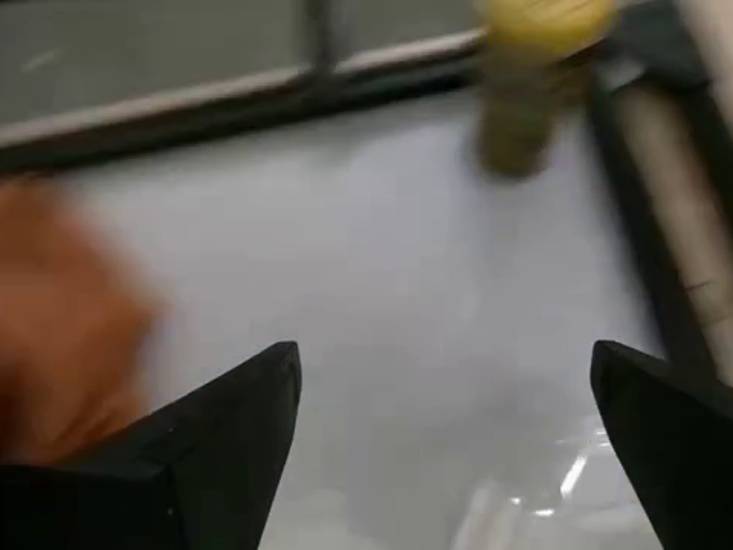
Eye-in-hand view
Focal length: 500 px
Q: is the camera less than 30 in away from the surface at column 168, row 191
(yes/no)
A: yes
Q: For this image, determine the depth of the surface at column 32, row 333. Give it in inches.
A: Depth: 9 in.
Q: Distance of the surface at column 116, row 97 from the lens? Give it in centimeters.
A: 34 cm or so.
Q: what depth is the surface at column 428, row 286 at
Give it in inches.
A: It's 10 in away.
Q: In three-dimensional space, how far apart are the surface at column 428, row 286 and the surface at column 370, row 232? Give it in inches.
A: Estimated: 2 in.
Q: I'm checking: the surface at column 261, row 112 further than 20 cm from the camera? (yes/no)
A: yes
